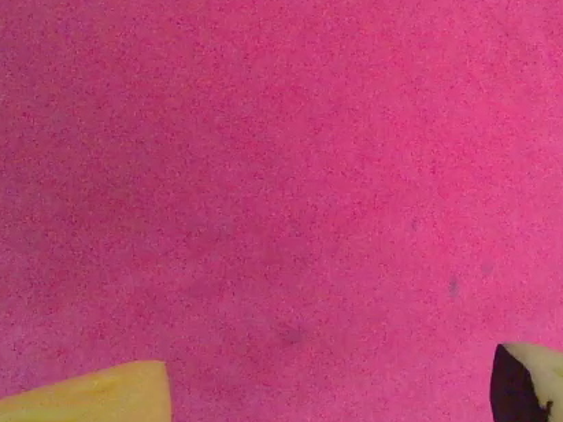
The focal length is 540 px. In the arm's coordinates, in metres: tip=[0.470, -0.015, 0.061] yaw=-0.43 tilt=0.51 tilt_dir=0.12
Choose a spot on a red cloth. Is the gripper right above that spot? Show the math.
Red cloth: at (306, 123)
Going straight down, the gripper lands at: (252, 281)
Offset right in the image ≈ 0.014 m
Offset up in the image ≈ 0.038 m
Image right, in the arm's axes = (cos(yaw), sin(yaw)) = (cos(-0.43), sin(-0.43)) = (0.909, -0.417)
Image up, in the arm's axes = (-sin(yaw), cos(yaw)) = (0.417, 0.909)
Move = offset right * image right + offset up * image up = 0.014 * (0.909, -0.417) + 0.038 * (0.417, 0.909) = (0.029, 0.029) m
Target = tip + move = (0.470, -0.015) + (0.029, 0.029) = (0.499, 0.014) m
Length of the move = sqrt(0.029^2 + 0.029^2) = 0.041 m
Lined up (within 0.02 m)? 0.041 >= 0.02, so no
